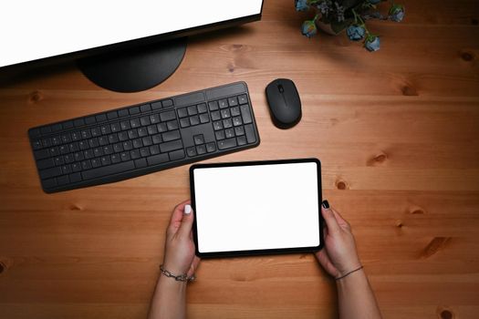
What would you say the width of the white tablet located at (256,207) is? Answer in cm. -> approximately 24.3 cm
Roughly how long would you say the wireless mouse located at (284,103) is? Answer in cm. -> approximately 10.0 cm
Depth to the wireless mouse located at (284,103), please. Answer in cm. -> approximately 110.4 cm
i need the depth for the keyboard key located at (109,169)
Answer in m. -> approximately 1.078 m
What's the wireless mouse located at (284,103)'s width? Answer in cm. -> approximately 6.3 cm
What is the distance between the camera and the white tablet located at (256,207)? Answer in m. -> approximately 1.071 m
